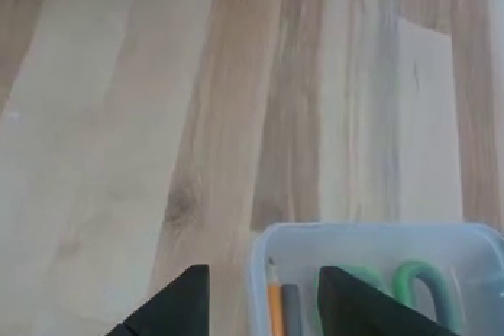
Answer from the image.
[request] Distance of the supply box at [336, 245] from the gripper fingertips?
[a] 12.2 centimetres
[b] 24.6 centimetres
[reply] a
